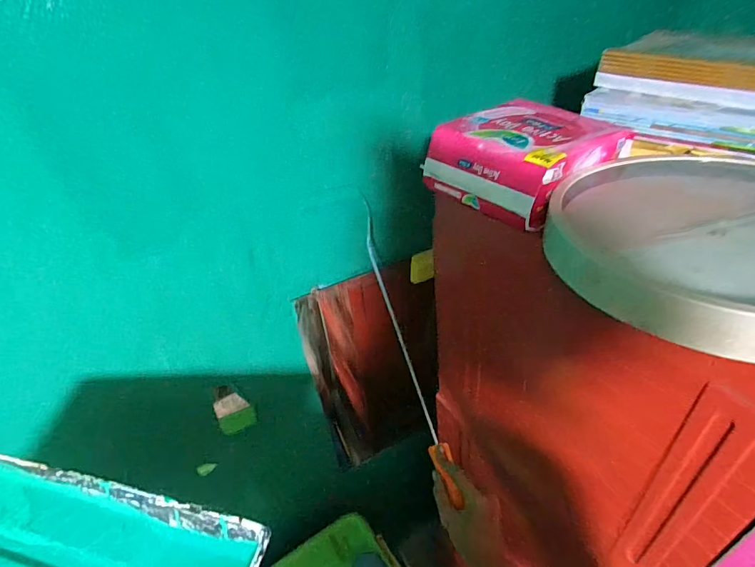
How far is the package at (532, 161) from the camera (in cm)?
52.2
